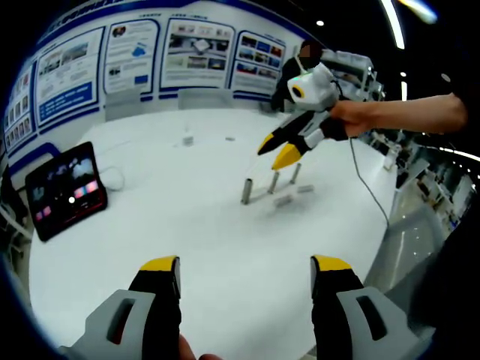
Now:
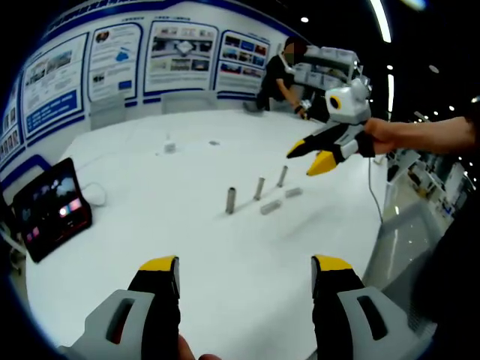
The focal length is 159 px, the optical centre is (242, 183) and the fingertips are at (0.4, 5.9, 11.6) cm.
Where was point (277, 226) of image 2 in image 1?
[288, 219]
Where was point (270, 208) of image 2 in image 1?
[282, 202]
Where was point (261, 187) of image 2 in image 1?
[275, 181]
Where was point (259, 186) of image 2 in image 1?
[273, 180]
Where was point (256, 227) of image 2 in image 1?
[266, 221]
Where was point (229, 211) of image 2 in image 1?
[245, 201]
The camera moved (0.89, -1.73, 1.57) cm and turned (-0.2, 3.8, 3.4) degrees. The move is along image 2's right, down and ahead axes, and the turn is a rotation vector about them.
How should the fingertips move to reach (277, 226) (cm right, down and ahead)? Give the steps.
In image 1: (288, 219)
Lens distortion: small
With the camera's turn undone = (288, 219) rotated by (0.2, -3.8, -3.4) degrees = (279, 215)
Disparity in y = 215 - 226 = -11 px
Pixels from centre = 215 - 183 = 32 px
Depth = (focal length * move down - pixels from centre * move ahead) / disparity = (159 * (-1.73) - 32 * 1.57) / (-11) = (-275.07 - 50.24) / (-11) = -325.31 / (-11) = 29.6 cm
Right of the camera ~ 6.7 cm
Down from the camera ~ 8.3 cm
From the fingertips = (right, down, depth) - fingertips = (6.7, 8.3, 29.6) - (0.4, 5.9, 11.6) = (6.3, 2.4, 18.0) cm
Between the fingers? no
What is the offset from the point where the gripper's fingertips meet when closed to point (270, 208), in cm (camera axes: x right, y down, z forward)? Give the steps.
In image 1: (282, 202)
Lens distortion: small
With the camera's turn undone = (282, 202) rotated by (0.2, -3.8, -3.4) degrees = (272, 199)
Disparity in y = 199 - 208 = -9 px, too small to triangulate
Estimated depth ~ 32.4 cm
Right of the camera = (x - centre x) * depth / focal length = (270 - 242) * 32.4 / 159 = 5.7 cm
Down from the camera = (y - centre y) * depth / focal length = (208 - 183) * 32.4 / 159 = 5.1 cm
From the fingertips = (right, down, depth) - fingertips = (5.7, 5.1, 32.4) - (0.4, 5.9, 11.6) = (5.3, -0.8, 20.8) cm
Between the fingers? no
